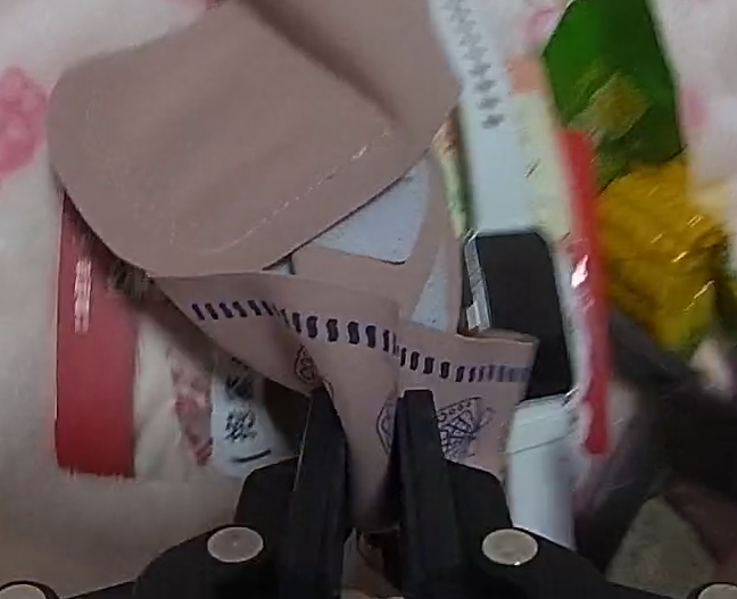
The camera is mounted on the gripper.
When the point at x=182, y=267 and the point at x=40, y=8 are compared by distance to the camera, the closer is the point at x=182, y=267.
The straight-line distance between the point at x=40, y=8 and the point at x=715, y=202 is 22.9 centimetres.
In this image, the point at x=521, y=118 is behind the point at x=216, y=73 by roughly 3.8 centimetres.
The direct distance between the point at x=216, y=73 and the point at x=521, y=118 works out to 8.1 centimetres.
Looking at the point at x=715, y=202 and the point at x=118, y=447, what sits nearer the lens is the point at x=118, y=447.
The photo places the point at x=91, y=414 at a depth of 13.9 centimetres.
